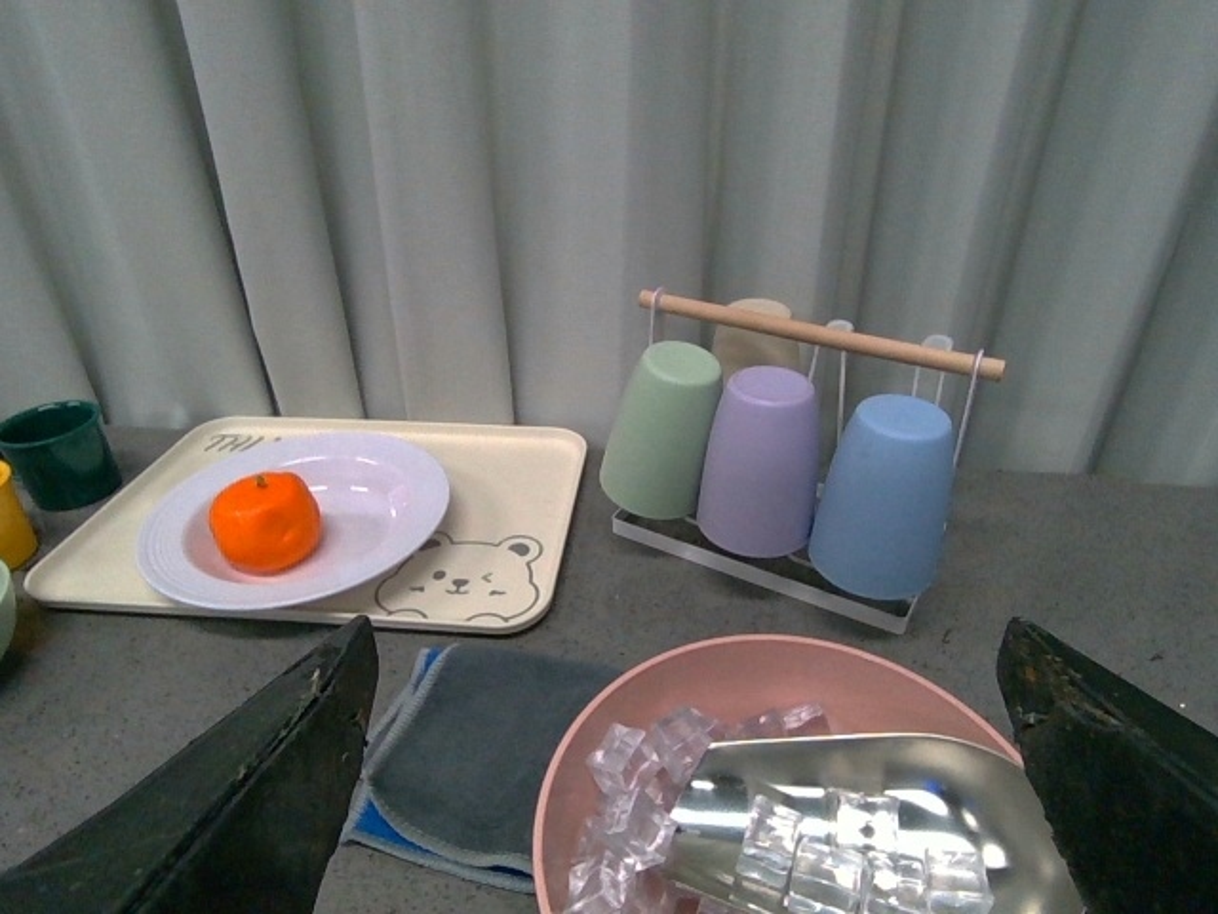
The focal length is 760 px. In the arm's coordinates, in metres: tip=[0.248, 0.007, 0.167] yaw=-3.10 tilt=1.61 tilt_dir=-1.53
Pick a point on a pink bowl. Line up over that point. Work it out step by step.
Pink bowl: pixel (628, 715)
Going straight down, the gripper lands: below the picture
Offset right in the picture ≈ -0.005 m
Offset up in the picture ≈ 0.170 m
Picture right, in the arm's axes = (cos(yaw), sin(yaw)) = (cos(-3.10), sin(-3.10)) = (-0.999, -0.042)
Picture up, in the arm's axes = (-sin(yaw), cos(yaw)) = (0.042, -0.999)
Move = offset right * picture right + offset up * picture up = -0.005 * (-0.999, -0.042) + 0.170 * (0.042, -0.999) = (0.012, -0.170) m
Goal = tip + move = (0.248, 0.007) + (0.012, -0.170) = (0.260, -0.163) m
Distance to move = sqrt(0.012^2 + (-0.170)^2) = 0.170 m
Already lined up (within 0.02 m)? 0.170 >= 0.02, so no
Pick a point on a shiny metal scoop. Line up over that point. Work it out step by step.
Shiny metal scoop: pixel (874, 762)
Going straight down, the gripper lands: below the picture
Offset right in the picture ≈ 0.093 m
Offset up in the picture ≈ 0.134 m
Picture right, in the arm's axes = (cos(yaw), sin(yaw)) = (cos(-3.10), sin(-3.10)) = (-0.999, -0.042)
Picture up, in the arm's axes = (-sin(yaw), cos(yaw)) = (0.042, -0.999)
Move = offset right * picture right + offset up * picture up = 0.093 * (-0.999, -0.042) + 0.134 * (0.042, -0.999) = (-0.087, -0.138) m
Goal = tip + move = (0.248, 0.007) + (-0.087, -0.138) = (0.161, -0.131) m
Distance to move = sqrt((-0.087)^2 + (-0.138)^2) = 0.163 m
Already lined up (within 0.02 m)? 0.163 >= 0.02, so no
